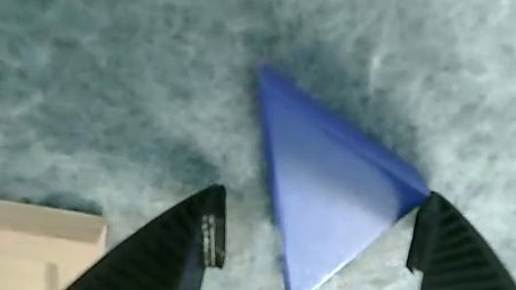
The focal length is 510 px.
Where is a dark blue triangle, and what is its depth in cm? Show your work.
Pixel: (342, 188)
Edge pixels: (271, 187), (411, 166)
Size in the image = √((411 − 271)² + (187 − 166)²) = 142 px
Physical size ≈ 3.2 cm
Distance from the camera = focal length × physical size ÷ size in the image = 510 × 3.2 ÷ 142 = 11.5 cm
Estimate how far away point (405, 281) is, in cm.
13.8
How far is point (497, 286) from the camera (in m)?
0.090
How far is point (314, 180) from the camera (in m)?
0.111
